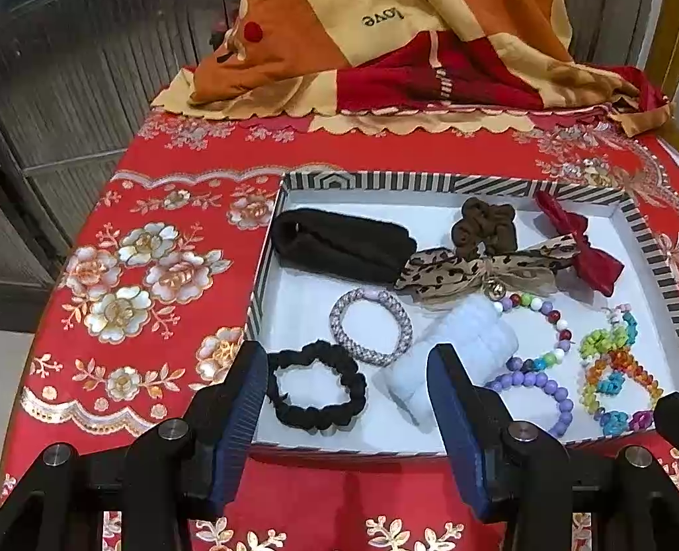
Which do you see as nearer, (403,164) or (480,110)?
(403,164)

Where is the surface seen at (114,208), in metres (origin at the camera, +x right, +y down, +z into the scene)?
(-0.236, -0.068, 0.375)

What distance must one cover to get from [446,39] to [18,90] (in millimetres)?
953

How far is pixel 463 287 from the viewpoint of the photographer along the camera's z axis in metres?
0.293

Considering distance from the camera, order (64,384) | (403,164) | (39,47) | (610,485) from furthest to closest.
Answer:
1. (39,47)
2. (403,164)
3. (64,384)
4. (610,485)

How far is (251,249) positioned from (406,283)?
5.46 inches

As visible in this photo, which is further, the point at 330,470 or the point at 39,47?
the point at 39,47

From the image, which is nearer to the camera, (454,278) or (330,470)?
(330,470)

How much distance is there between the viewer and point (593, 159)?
41.0 cm

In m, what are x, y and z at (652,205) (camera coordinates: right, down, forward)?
(0.359, -0.076, 0.361)

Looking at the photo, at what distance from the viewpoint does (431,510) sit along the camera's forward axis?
0.691ft

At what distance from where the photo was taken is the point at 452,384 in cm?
9.8

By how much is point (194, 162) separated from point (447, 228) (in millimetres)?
287

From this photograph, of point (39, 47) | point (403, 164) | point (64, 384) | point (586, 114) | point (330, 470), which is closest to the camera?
point (330, 470)

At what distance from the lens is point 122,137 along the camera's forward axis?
826 mm

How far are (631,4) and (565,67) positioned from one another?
406 millimetres

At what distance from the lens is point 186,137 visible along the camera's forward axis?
462mm

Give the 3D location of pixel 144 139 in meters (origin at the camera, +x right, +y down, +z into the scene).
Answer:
(-0.247, -0.170, 0.451)

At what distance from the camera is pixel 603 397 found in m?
0.241

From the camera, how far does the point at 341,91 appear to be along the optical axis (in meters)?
0.460

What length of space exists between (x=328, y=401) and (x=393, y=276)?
102 millimetres

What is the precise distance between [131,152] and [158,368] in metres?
0.290

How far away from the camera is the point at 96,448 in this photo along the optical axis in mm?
235
